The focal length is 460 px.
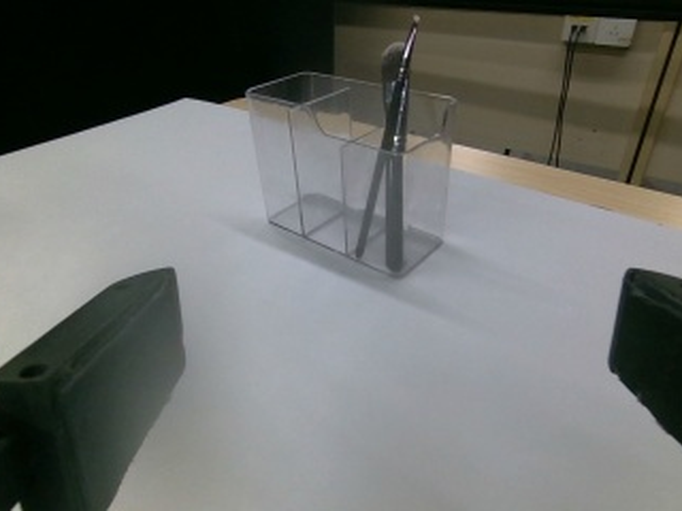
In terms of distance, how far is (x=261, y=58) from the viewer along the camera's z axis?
1.164 metres

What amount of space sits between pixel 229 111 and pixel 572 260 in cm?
45.7

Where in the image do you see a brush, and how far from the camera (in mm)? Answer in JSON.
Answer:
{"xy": [393, 137], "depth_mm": 283}

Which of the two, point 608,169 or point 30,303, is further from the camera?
point 608,169

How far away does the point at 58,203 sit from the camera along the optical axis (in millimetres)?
406

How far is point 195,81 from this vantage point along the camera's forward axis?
1.024 m

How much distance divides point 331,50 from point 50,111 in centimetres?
83.0

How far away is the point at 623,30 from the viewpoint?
1.140 metres

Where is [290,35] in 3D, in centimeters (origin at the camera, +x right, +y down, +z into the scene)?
(-13.1, -58.5, 122.7)

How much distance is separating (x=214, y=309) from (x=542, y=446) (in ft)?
0.619

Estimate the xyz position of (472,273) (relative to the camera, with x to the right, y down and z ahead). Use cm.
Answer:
(8.4, 1.2, 29.2)

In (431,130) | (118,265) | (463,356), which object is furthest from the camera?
(118,265)

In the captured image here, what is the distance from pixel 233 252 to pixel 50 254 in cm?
13.4

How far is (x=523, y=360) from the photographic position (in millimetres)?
231

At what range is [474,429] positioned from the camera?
0.663 feet

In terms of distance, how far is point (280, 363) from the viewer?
241 mm

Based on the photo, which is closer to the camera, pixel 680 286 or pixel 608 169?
pixel 680 286

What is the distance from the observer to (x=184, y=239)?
0.345 metres
